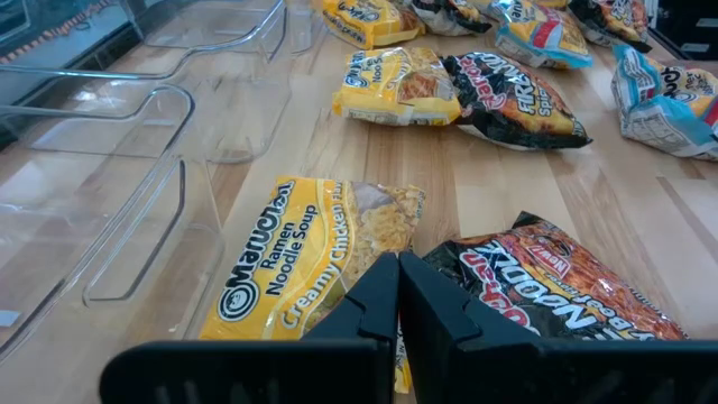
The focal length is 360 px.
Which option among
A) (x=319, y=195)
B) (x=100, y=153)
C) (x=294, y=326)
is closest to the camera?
(x=294, y=326)

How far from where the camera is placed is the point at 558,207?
0.288 metres

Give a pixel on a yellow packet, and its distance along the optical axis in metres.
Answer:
(303,275), 0.200 metres

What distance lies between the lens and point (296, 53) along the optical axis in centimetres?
47.1

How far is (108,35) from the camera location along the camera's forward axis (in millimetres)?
463

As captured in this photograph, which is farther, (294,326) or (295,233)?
(295,233)

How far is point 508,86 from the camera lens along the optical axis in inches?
12.77

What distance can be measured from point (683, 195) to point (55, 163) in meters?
0.537

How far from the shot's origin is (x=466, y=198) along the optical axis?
0.293 meters

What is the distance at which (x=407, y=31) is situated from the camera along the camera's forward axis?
0.482 metres

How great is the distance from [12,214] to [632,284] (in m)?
0.447

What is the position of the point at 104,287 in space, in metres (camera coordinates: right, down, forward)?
(-0.096, 0.030, 0.133)

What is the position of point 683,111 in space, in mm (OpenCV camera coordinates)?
(269, -79, 300)

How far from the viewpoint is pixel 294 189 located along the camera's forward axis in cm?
24.6

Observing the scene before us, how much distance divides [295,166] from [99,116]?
22.0 cm

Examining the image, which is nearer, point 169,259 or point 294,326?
point 294,326

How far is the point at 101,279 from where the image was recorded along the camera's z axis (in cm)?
13.0

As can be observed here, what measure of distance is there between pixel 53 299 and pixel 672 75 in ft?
1.566
